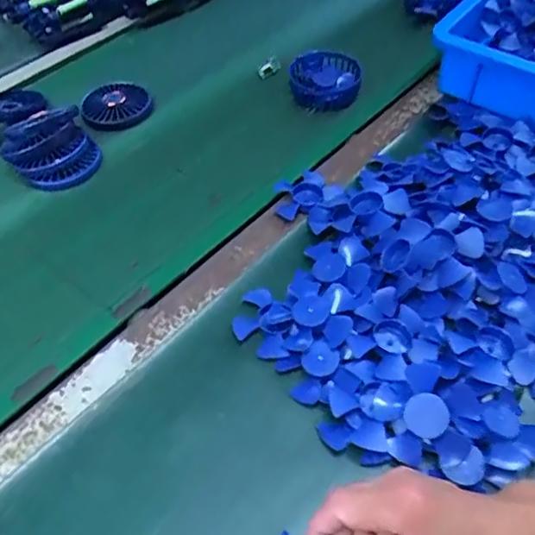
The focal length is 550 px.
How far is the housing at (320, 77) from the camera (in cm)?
71.7
